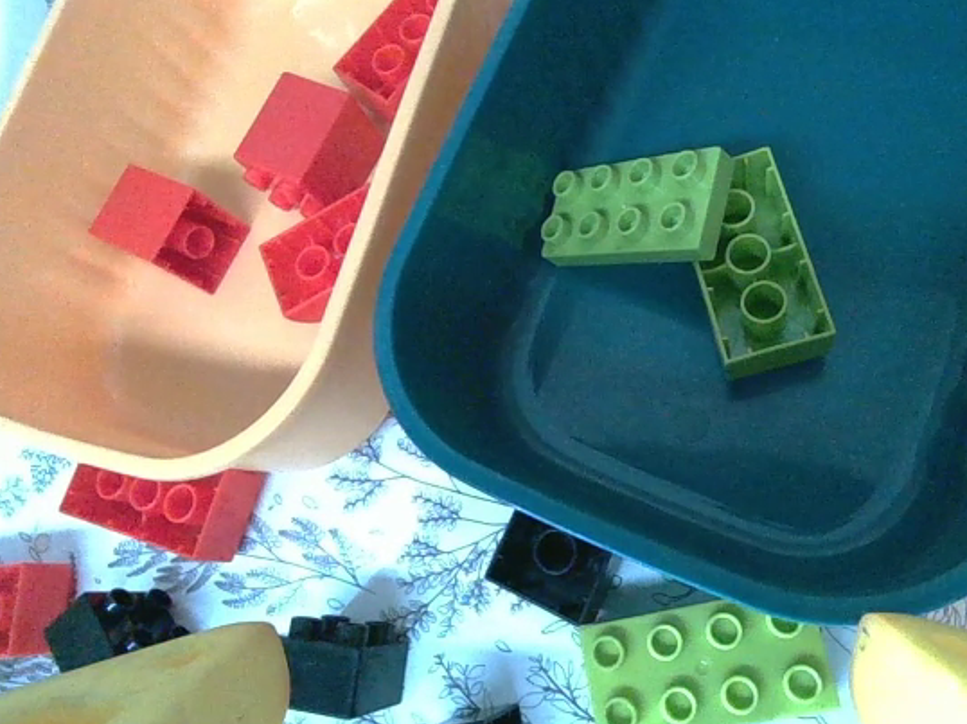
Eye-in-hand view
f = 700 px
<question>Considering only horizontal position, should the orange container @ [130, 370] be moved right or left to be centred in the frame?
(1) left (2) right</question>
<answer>2</answer>
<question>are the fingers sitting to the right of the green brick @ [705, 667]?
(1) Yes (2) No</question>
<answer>2</answer>
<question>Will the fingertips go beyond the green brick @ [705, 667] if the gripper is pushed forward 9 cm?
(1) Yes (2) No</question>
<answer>1</answer>
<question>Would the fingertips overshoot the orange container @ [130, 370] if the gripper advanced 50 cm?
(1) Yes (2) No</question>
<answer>1</answer>
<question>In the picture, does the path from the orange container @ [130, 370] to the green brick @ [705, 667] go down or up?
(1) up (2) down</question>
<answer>2</answer>
